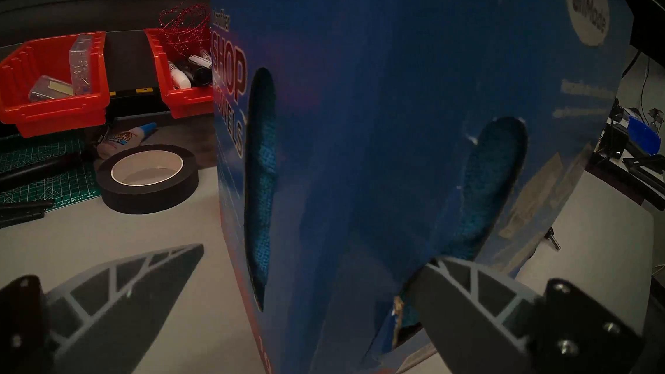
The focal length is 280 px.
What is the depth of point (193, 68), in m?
0.31
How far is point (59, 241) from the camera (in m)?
0.24
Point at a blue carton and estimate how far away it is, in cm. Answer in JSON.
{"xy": [420, 44], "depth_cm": 4.5}
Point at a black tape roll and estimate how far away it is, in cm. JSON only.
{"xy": [132, 185], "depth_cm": 28.1}
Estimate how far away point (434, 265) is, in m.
0.08
